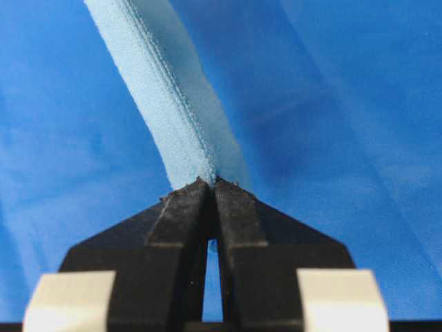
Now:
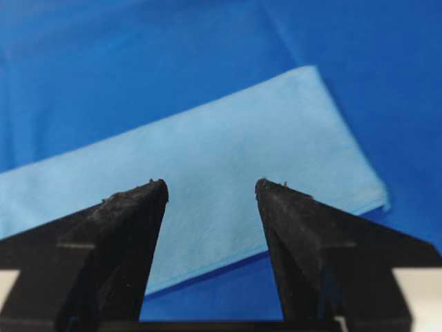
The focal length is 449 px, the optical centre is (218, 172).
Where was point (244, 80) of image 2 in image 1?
out of view
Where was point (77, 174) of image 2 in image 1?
[17, 114]
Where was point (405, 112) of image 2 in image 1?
[356, 11]
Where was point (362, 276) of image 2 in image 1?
on the gripper
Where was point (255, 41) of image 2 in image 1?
out of view
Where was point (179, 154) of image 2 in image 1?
[124, 81]
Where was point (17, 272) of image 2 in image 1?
on the gripper
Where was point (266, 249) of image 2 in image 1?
[226, 177]
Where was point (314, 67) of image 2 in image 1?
out of view
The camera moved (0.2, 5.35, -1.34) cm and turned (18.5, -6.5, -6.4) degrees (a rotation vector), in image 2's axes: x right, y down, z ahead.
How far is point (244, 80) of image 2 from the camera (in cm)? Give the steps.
In image 1: out of view, so can't triangulate
Depth by eye ~ 41.5 cm
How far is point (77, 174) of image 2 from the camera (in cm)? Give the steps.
In image 1: (17, 114)
Lens distortion: small
With the camera's turn undone = (17, 114) rotated by (-18.5, 6.5, 6.4) degrees = (74, 241)
Disparity in y = 241 - 174 = 67 px
Pixels from centre = 241 - 172 = 69 px
Depth = (focal length * move down - pixels from centre * move ahead) / disparity = (449 * 5.35 - 69 * (-1.34)) / 67 = (2402.15 - (-92.46)) / 67 = 2494.61 / 67 = 37.2 cm
